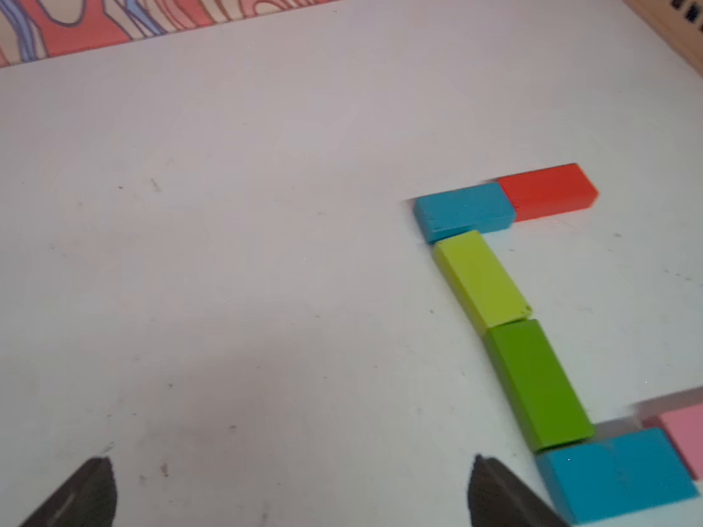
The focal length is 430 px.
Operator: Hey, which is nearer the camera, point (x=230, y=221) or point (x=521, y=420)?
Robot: Point (x=521, y=420).
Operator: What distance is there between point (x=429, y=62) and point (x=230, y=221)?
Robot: 0.25 m.
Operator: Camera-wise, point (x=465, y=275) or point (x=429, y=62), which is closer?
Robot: Point (x=465, y=275).
